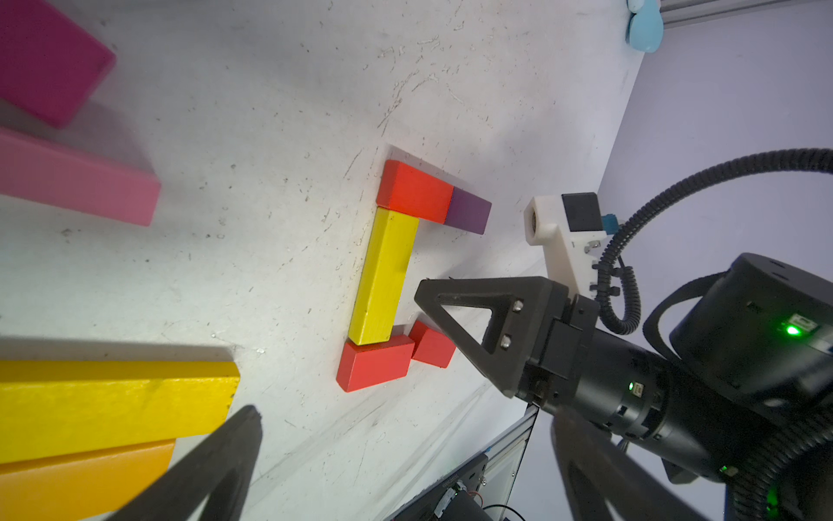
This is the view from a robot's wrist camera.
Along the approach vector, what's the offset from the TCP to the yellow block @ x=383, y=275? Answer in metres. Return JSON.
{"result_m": 0.110}

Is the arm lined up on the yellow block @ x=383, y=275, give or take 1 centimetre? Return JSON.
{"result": false}

